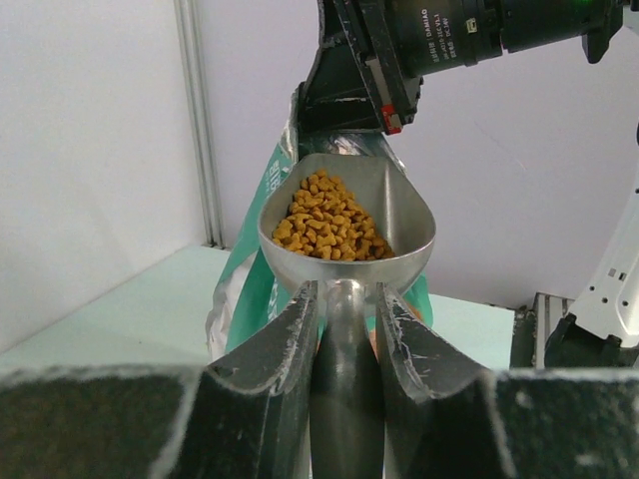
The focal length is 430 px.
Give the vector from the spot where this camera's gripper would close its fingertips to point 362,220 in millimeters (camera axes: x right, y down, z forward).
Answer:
(12, -30, 80)

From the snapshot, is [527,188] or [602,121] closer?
[602,121]

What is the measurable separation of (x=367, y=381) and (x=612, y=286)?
0.421 m

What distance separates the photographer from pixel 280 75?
0.844 meters

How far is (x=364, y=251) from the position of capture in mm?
213

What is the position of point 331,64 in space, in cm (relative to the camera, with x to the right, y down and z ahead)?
(0.8, -11.0, 27.1)

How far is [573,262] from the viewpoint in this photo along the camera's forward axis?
2.385ft

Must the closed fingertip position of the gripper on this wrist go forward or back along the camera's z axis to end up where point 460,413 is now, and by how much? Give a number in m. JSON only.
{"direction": "back", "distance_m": 0.105}

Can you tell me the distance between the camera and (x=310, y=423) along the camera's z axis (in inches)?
4.00

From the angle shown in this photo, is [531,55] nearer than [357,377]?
No

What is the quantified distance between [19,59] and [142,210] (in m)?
0.315

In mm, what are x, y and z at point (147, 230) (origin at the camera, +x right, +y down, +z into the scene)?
(-342, -19, 889)

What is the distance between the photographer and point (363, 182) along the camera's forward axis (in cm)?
24.4

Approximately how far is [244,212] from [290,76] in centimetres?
32.8

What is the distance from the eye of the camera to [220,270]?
889 millimetres

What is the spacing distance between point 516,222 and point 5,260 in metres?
0.818

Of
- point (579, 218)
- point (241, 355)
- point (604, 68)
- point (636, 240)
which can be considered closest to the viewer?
point (241, 355)

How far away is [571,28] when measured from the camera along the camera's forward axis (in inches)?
8.23

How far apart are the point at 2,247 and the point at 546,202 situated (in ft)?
2.801

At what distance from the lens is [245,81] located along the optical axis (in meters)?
0.882

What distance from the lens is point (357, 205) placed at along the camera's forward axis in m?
0.237

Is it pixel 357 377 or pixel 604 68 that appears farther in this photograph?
pixel 604 68

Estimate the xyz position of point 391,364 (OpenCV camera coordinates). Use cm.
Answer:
(1.5, 2.6, 8.9)

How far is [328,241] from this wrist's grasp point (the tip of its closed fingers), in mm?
62

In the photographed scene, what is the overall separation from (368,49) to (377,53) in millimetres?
13

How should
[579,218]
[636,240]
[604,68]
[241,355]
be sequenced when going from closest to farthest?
1. [241,355]
2. [636,240]
3. [604,68]
4. [579,218]

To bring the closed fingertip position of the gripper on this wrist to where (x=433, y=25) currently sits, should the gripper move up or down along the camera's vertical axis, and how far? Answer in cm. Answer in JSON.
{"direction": "up", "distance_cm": 13.4}
